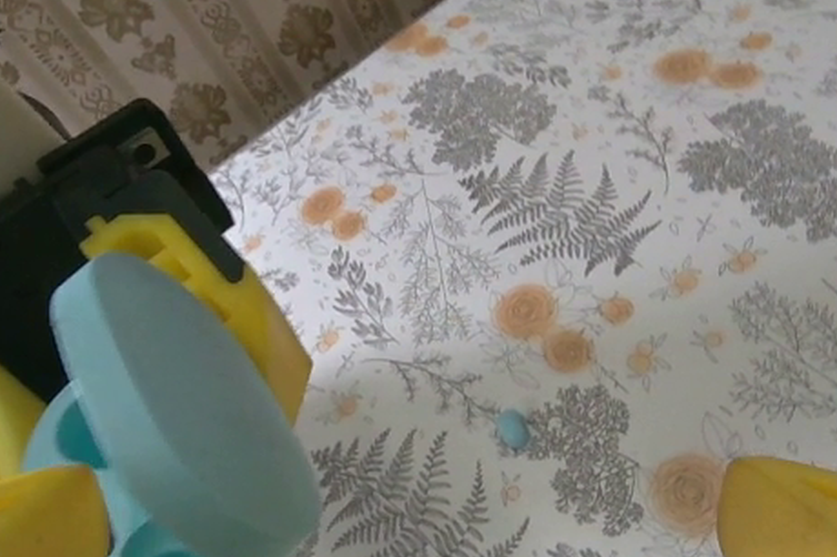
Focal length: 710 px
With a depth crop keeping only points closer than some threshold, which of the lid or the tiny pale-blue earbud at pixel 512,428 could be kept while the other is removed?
the lid
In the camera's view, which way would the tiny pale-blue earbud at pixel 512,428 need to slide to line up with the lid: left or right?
left
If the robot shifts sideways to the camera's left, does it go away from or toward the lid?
toward
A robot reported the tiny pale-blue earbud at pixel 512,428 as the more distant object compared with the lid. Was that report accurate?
yes
